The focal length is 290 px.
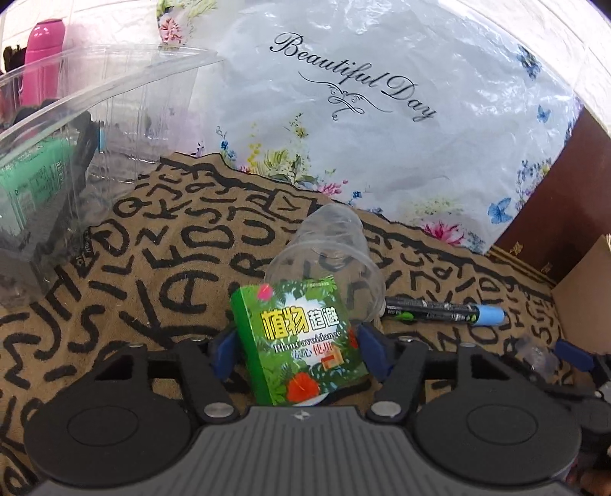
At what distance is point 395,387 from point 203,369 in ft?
0.18

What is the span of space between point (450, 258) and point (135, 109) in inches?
13.32

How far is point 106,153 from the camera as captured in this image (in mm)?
188

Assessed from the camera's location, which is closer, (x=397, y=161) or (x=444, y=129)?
(x=444, y=129)

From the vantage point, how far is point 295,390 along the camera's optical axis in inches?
4.79

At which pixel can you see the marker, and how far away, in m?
(443, 311), 0.193 m

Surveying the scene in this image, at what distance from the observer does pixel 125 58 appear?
0.23m

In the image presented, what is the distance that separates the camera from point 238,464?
0.138ft

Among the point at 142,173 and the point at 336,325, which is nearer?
the point at 336,325

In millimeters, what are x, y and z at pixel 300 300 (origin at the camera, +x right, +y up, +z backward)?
(0, -20, -134)

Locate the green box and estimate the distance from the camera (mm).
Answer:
(300, 343), 129 mm

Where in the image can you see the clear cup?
(328, 252)

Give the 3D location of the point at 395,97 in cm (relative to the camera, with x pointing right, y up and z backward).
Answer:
(8.7, 14.9, -22.3)

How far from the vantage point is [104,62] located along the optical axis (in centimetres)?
23.0

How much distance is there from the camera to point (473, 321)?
19.9 centimetres

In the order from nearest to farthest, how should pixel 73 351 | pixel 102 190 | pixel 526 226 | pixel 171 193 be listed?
pixel 73 351 → pixel 102 190 → pixel 171 193 → pixel 526 226

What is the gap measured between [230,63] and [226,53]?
0.48 inches

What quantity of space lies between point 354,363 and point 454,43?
27.1 centimetres

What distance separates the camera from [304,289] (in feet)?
0.45

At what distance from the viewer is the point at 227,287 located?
172 mm
